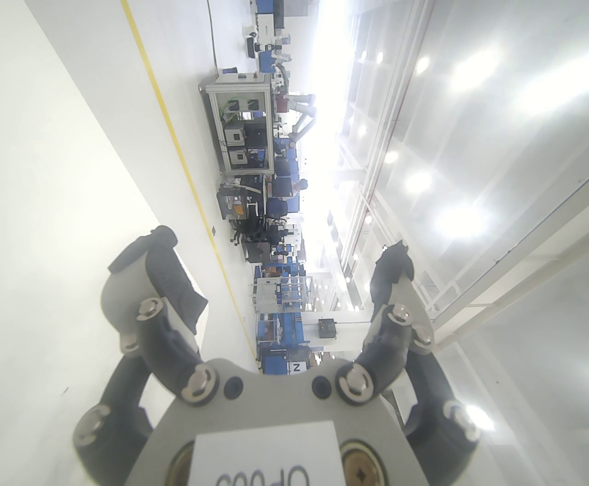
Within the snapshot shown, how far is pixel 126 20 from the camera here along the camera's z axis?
1427 millimetres

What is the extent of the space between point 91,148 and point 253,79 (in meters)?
3.271

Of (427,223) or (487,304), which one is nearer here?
(487,304)

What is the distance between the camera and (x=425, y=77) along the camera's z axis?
11.728 ft

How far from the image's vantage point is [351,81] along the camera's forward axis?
5426mm

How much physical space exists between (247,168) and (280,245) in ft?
8.735

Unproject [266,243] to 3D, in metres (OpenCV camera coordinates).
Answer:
(-0.412, 0.052, 5.035)

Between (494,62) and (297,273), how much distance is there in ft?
18.329

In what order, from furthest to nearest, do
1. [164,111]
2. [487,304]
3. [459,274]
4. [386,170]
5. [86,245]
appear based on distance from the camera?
[386,170] > [459,274] > [487,304] > [164,111] > [86,245]

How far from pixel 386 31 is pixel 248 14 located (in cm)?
332.0

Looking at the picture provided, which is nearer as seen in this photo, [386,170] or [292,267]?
[386,170]

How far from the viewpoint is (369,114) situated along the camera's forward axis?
521.6 cm

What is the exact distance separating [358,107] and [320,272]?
487.4 centimetres

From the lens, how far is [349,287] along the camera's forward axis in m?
7.077

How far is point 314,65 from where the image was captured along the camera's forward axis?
5101mm

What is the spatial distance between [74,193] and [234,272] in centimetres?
395.2

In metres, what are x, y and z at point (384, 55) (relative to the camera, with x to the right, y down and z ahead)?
(2.212, -4.090, 4.514)

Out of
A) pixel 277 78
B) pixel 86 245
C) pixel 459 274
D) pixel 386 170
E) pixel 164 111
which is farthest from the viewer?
pixel 386 170

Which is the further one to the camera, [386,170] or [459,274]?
[386,170]

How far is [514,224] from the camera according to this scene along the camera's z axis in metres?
2.436

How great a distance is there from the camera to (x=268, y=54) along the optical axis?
4498mm

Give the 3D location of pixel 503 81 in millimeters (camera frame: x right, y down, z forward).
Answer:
(2622, -1903, 2443)

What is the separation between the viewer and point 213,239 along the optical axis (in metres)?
3.036
